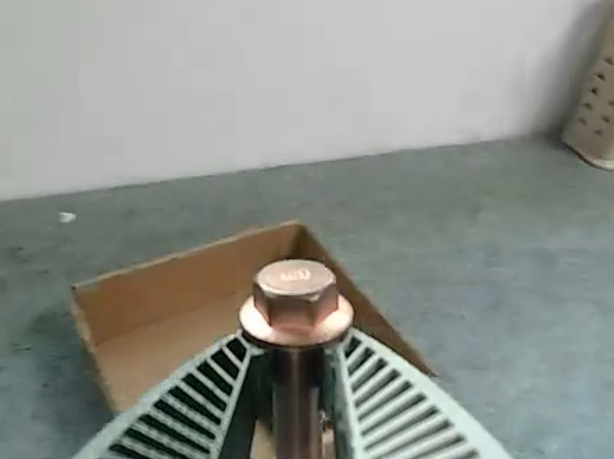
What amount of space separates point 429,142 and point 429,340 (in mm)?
258

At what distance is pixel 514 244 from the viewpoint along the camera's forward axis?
518 millimetres

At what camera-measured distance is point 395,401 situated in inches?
3.99

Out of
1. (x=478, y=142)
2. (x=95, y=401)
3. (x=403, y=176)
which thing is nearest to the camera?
(x=95, y=401)

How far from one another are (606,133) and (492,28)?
16.3 cm

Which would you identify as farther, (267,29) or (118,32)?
(267,29)

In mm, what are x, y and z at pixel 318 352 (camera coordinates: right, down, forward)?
(2, 23, 118)

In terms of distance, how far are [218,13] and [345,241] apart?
194 millimetres

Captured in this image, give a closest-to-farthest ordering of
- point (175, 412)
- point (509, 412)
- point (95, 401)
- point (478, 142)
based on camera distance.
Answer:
point (175, 412) → point (95, 401) → point (509, 412) → point (478, 142)

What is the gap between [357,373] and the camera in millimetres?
110

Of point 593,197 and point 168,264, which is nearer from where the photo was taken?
point 168,264

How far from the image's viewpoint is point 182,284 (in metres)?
0.392

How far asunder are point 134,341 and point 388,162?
30.6 centimetres

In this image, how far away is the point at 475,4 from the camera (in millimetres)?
537

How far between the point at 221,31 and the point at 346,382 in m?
0.403

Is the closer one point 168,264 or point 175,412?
point 175,412

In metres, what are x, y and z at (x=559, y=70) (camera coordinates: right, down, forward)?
(0.248, -0.157, 0.625)

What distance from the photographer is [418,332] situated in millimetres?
427

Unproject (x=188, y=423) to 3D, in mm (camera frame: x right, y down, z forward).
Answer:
(-20, 32, 102)

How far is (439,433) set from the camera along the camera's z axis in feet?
0.309

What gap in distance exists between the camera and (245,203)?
0.516 meters

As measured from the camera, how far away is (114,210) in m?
0.487

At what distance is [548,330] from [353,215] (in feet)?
0.570
